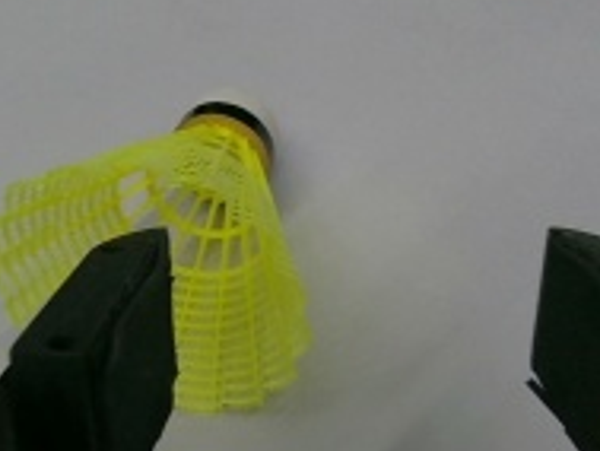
> At what distance from the camera does the yellow shuttlecock at (x=195, y=258) appear? Reply in plain English.
6.8 in, roughly.
> From the camera, how far is point (x=423, y=395)? Reply in plain English.
That's 5.8 in.
> If you stretched a string from point (x=480, y=173) straight to the yellow shuttlecock at (x=195, y=258), how long would it be? Reply in plain English.
It's about 3.1 in.
> Point (x=322, y=1) farther than point (x=363, y=154) by? Reply in plain English.
Around 1.9 in, I think.
> Guess how far point (x=480, y=173) is from the lens. Reply in plain English.
The depth is 7.2 in.
